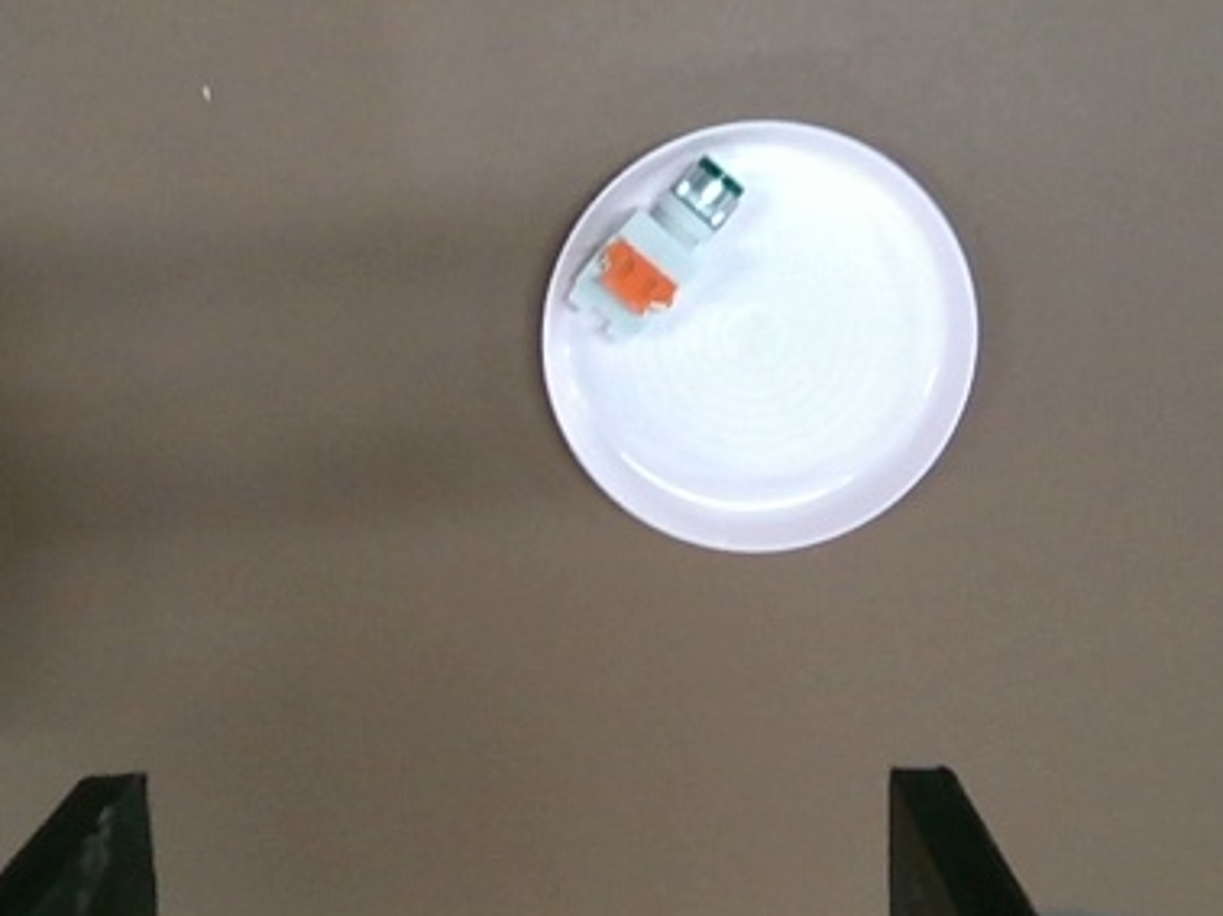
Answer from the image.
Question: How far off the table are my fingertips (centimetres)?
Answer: 39.1 centimetres

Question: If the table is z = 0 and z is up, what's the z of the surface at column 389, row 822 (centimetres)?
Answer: 0.0 centimetres

